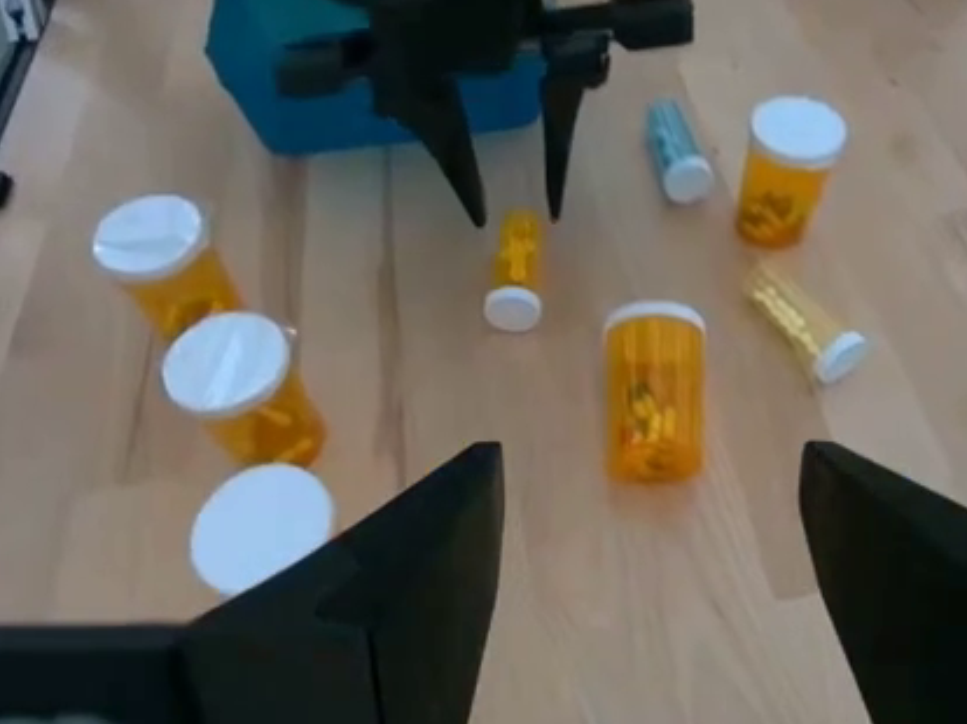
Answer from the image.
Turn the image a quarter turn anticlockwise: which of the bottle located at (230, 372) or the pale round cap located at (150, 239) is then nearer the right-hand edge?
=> The bottle
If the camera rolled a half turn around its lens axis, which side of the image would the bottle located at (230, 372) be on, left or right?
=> Right
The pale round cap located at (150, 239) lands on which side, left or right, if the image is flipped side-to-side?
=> Right
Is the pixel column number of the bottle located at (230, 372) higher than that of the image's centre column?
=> No
